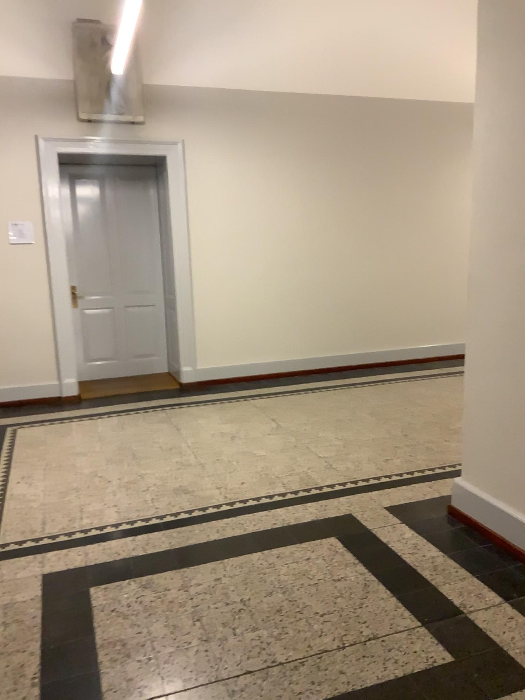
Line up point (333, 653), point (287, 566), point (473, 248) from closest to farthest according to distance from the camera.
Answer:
point (333, 653) < point (287, 566) < point (473, 248)

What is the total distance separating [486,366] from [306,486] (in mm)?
1322

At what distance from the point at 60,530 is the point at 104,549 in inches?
13.7

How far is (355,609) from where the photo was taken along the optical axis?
237 centimetres

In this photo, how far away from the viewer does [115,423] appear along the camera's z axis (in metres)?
4.89

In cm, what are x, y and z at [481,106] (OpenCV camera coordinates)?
(105, -112, 278)

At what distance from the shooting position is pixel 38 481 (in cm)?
376

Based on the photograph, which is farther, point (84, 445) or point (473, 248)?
point (84, 445)

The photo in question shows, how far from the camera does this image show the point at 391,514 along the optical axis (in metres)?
3.20

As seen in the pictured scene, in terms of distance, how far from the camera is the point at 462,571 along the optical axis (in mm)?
2615

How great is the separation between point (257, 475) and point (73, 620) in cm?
162

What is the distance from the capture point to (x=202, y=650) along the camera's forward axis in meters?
2.14

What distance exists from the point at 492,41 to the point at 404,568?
2.48m

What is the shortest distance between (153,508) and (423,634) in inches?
65.8

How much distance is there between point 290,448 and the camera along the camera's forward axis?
4234mm

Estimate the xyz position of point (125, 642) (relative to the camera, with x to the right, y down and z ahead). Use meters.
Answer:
(-0.51, 1.13, 2.19)

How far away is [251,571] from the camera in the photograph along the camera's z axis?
2658 millimetres

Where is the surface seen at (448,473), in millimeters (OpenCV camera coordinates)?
(1205, 842, 3758)

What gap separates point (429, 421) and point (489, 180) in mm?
2514

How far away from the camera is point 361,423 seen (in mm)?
4746

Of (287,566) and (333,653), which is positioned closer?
(333,653)

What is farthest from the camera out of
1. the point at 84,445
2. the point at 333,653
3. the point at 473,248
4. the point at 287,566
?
the point at 84,445
